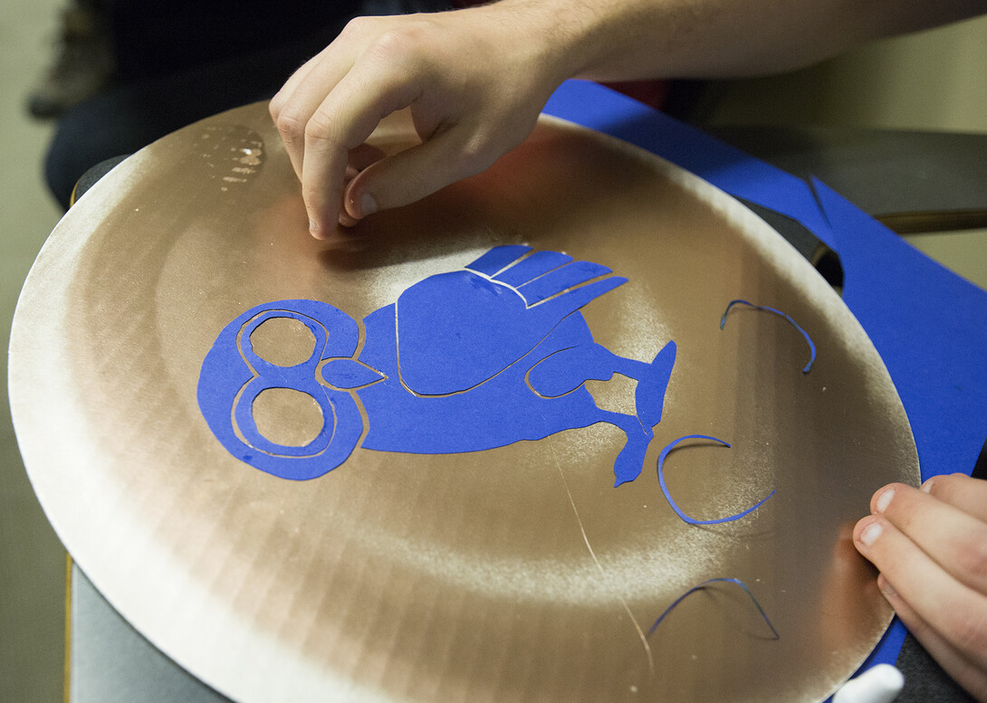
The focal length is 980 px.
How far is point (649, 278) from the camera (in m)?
0.54
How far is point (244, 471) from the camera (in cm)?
42.2
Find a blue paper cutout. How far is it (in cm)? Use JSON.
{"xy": [439, 368], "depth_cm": 47.9}
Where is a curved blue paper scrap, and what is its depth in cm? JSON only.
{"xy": [705, 586], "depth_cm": 43.2}
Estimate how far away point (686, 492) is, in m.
0.46
